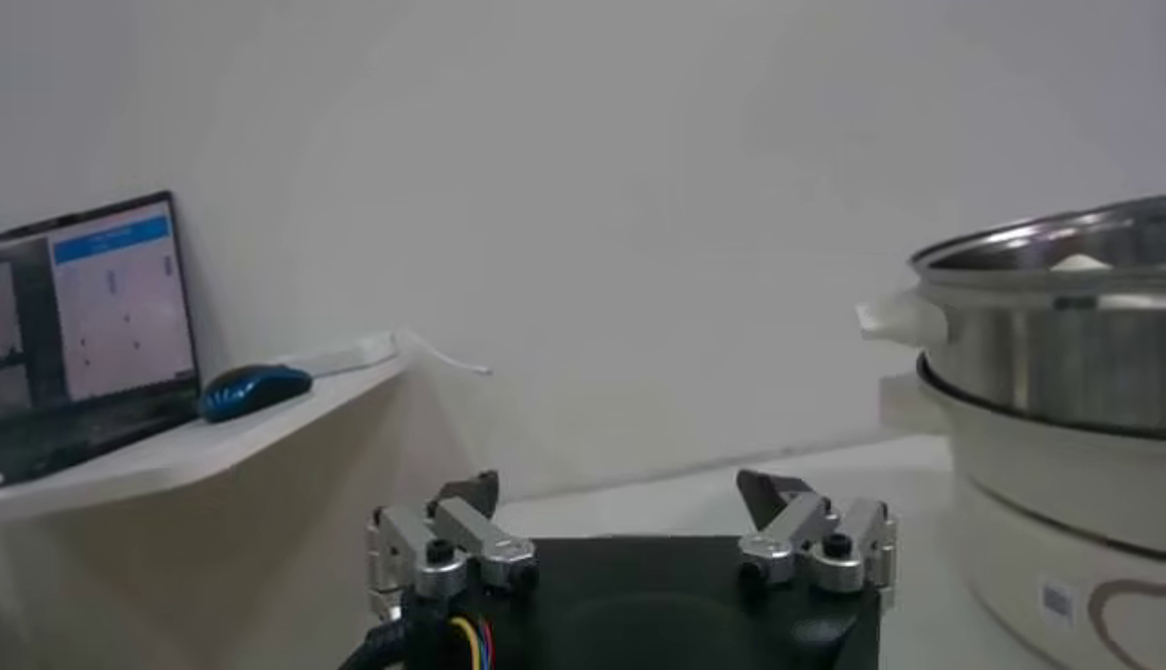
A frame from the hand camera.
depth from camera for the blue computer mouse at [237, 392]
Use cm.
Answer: 49.3 cm
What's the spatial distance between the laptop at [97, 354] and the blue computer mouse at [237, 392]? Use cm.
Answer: 37.7 cm
